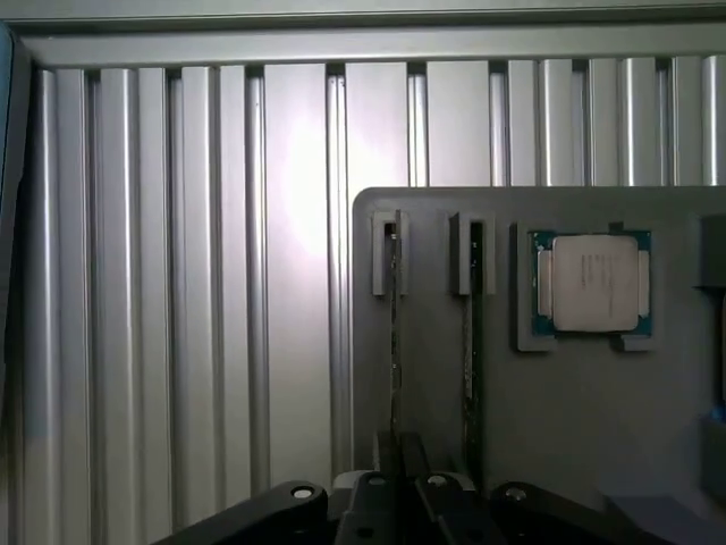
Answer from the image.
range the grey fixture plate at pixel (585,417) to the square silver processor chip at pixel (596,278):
6.6 cm
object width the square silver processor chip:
4.0 cm
